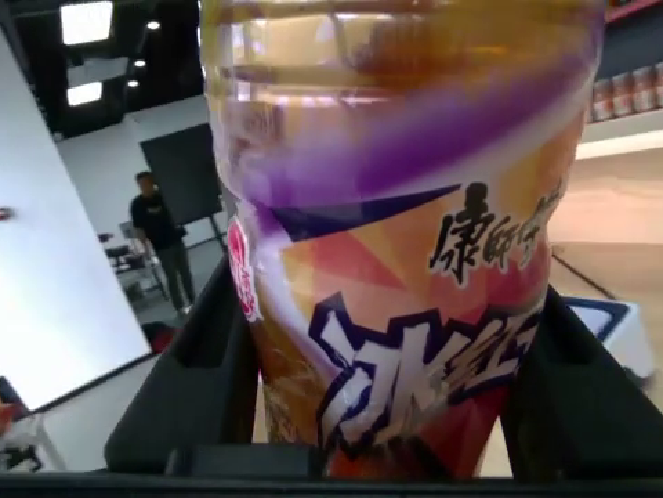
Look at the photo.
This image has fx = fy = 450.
how far away is pixel column 198, row 429 from pixel column 532, row 419
(in millimetres)
~56 mm
Compute the norm of the vector from pixel column 452, row 284 to pixel column 315, row 227. (in millimetres)
~22 mm
From the camera's point of view, is pixel column 532, row 419 or pixel column 591, row 179 farther away?
pixel column 591, row 179
camera to pixel column 452, row 284 distance pls
(in millimetres)
~67 mm
